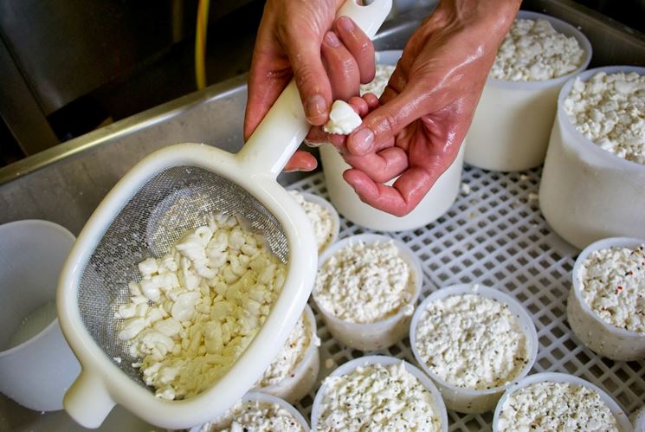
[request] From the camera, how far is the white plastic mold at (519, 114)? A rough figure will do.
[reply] around 76 centimetres
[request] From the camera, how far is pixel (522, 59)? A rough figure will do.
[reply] around 75 centimetres
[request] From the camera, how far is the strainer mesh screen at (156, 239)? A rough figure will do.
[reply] around 60 centimetres
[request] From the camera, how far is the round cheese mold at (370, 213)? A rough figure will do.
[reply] around 75 centimetres
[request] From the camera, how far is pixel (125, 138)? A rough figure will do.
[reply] around 72 centimetres
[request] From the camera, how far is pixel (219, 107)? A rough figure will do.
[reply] around 75 centimetres
